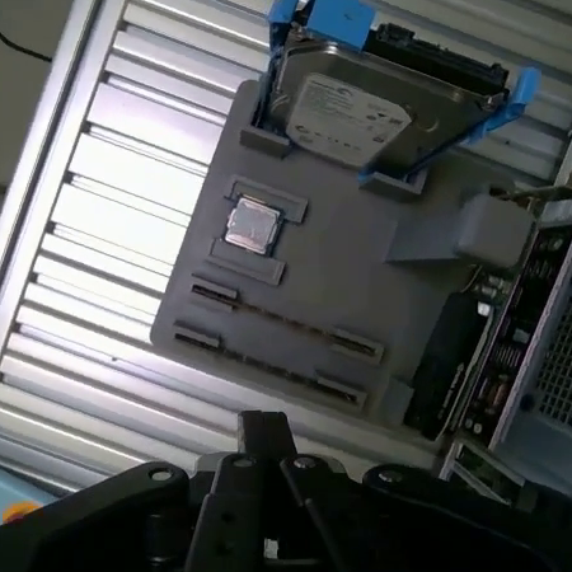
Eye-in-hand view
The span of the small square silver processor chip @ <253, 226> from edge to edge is 4 centimeters.
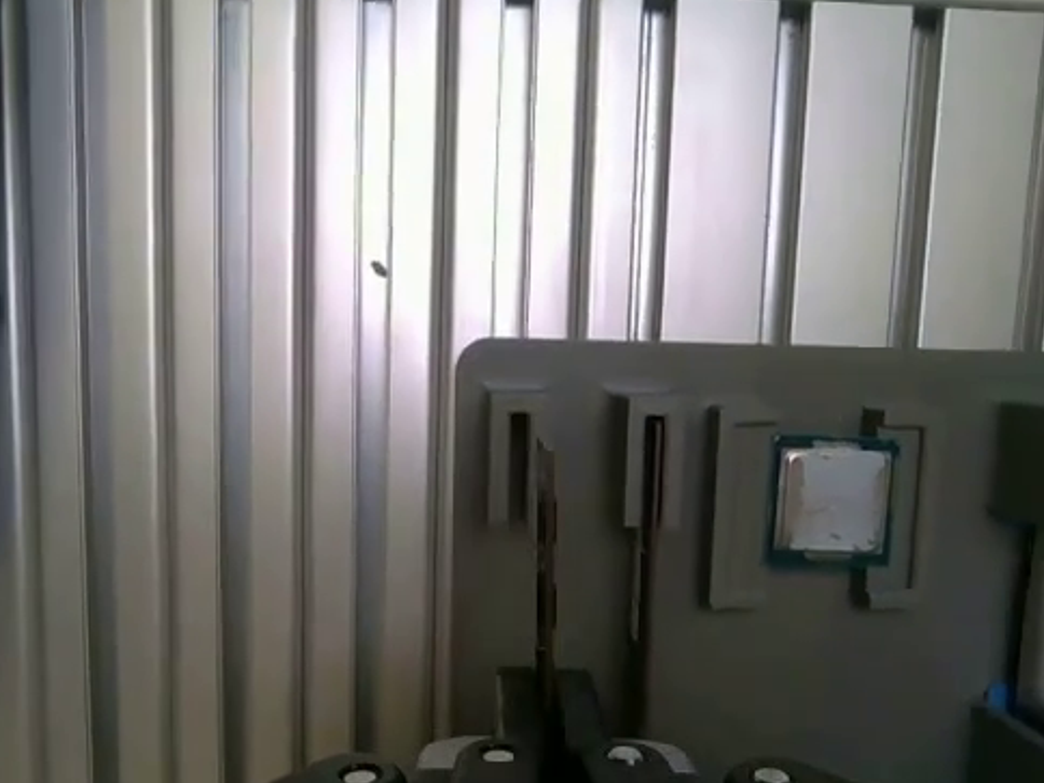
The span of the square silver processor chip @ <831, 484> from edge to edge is 3 centimeters.
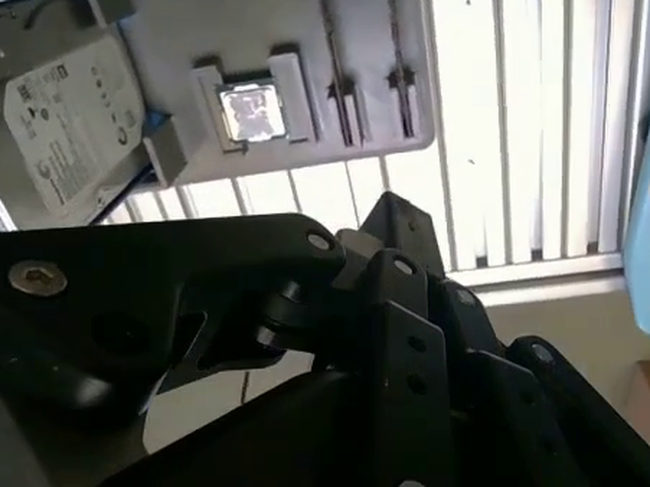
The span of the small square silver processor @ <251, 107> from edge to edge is 4 centimeters.
